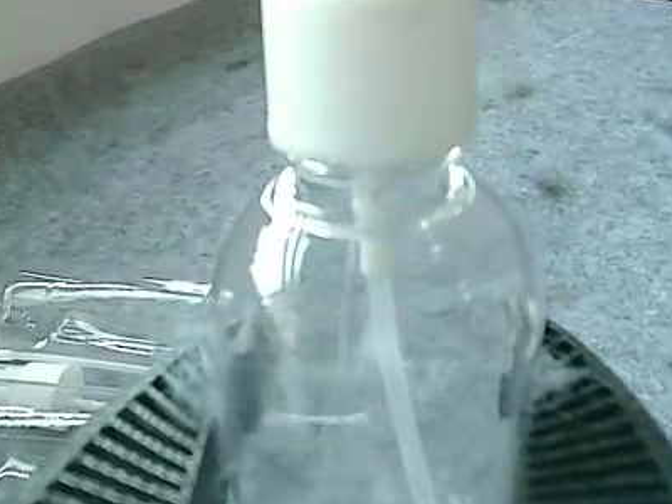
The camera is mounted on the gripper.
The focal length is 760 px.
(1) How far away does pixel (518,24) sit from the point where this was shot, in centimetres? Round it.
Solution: Close to 55 cm.
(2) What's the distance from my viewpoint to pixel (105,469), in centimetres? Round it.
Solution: Maybe 10 cm.
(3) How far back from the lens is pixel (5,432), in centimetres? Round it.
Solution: Pixel (5,432) sits about 27 cm away.
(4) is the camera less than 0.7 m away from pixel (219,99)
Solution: yes
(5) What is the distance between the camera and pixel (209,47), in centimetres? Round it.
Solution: Roughly 54 cm.
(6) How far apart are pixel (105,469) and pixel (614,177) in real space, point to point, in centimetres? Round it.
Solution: 34 cm or so.
